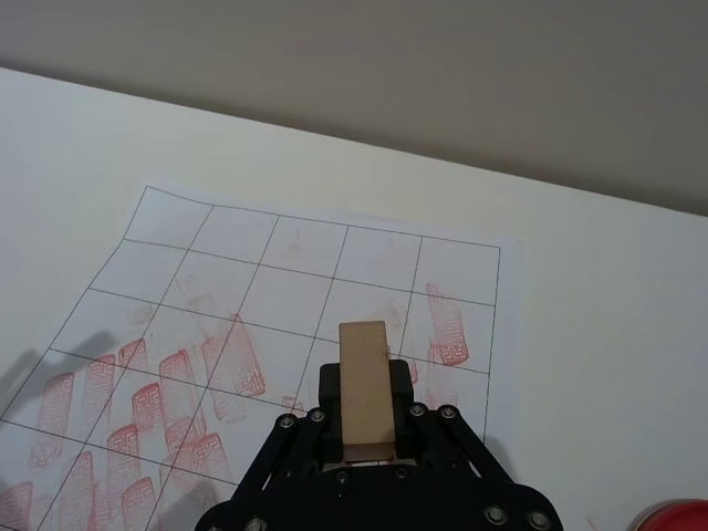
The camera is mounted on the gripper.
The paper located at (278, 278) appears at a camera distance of 20.5 centimeters.
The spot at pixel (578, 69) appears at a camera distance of 19.4 centimeters.
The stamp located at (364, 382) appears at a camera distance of 15.5 centimeters.
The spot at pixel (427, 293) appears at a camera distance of 19.9 centimeters.
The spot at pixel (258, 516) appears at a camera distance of 10.4 centimeters.
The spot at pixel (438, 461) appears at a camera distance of 13.9 centimeters.
